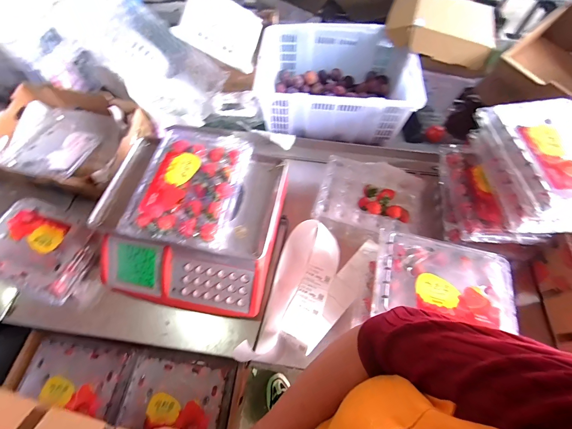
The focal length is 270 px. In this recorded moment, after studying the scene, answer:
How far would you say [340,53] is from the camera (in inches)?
30.35

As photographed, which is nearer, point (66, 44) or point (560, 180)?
point (560, 180)

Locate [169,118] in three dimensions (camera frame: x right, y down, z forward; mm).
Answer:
(-315, -258, 738)

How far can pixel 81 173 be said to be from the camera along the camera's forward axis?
69.6cm

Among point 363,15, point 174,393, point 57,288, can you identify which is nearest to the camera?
point 57,288

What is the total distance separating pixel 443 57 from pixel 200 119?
644 millimetres

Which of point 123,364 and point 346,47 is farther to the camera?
point 346,47

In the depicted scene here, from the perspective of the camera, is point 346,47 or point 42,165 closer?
point 42,165

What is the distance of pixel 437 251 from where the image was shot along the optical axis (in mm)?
516

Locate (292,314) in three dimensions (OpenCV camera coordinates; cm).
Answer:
(1.3, 19.2, 52.5)

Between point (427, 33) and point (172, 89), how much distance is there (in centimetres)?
66.7

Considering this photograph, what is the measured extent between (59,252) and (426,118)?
99.7 centimetres

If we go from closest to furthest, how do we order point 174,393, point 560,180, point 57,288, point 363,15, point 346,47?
1. point 560,180
2. point 57,288
3. point 174,393
4. point 346,47
5. point 363,15

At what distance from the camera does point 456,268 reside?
0.51 m

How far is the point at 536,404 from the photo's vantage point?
0.16 m

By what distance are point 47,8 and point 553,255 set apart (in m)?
1.28

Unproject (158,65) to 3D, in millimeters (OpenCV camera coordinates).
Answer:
(-345, -404, 740)

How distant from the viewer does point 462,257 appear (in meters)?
0.51

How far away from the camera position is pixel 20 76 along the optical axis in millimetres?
668

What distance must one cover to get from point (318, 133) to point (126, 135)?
475 millimetres

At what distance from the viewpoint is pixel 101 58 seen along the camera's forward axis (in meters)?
0.68

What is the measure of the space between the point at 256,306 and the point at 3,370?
59.8 cm

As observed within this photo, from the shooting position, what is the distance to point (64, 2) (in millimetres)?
691
